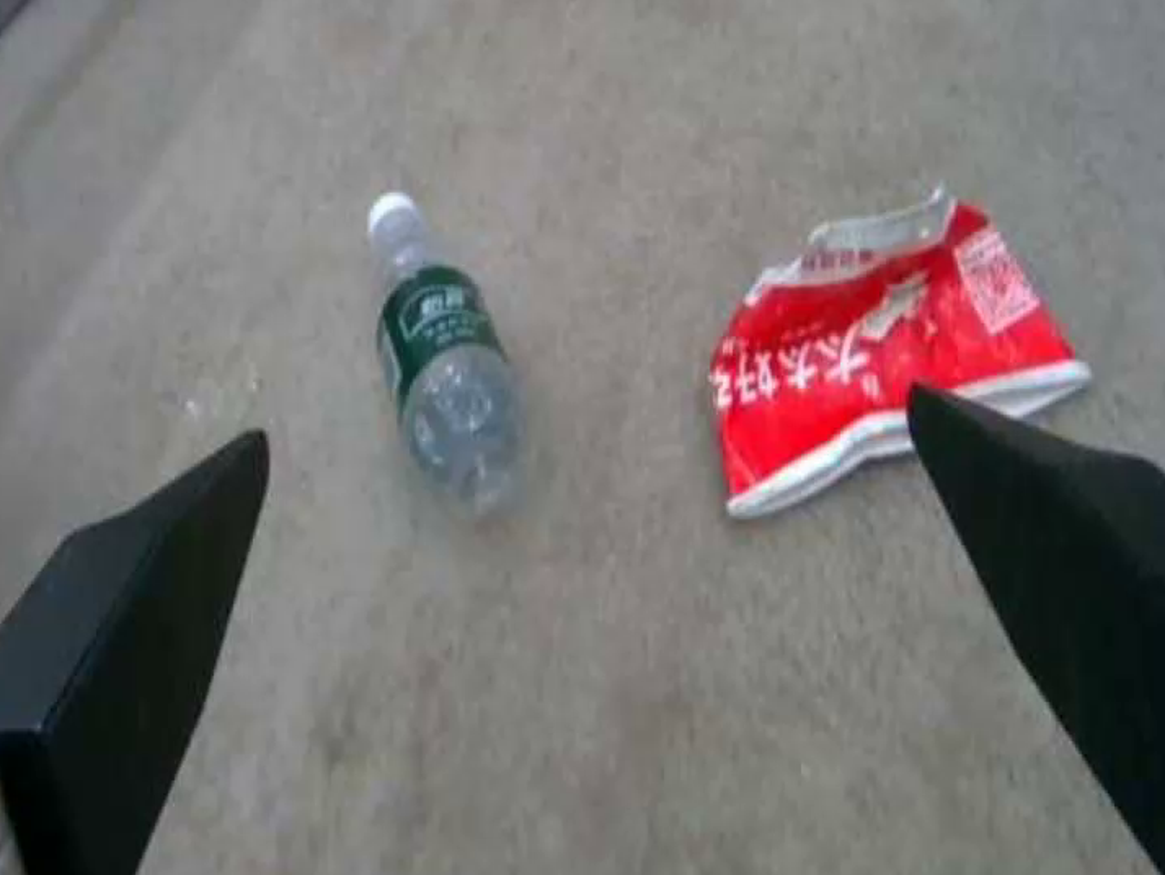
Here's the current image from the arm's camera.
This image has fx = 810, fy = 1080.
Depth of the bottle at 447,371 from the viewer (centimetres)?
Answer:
35.9
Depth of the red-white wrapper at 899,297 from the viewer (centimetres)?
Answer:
37.5
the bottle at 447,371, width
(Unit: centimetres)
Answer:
5.5
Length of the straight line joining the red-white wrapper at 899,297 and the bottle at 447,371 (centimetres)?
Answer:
21.1
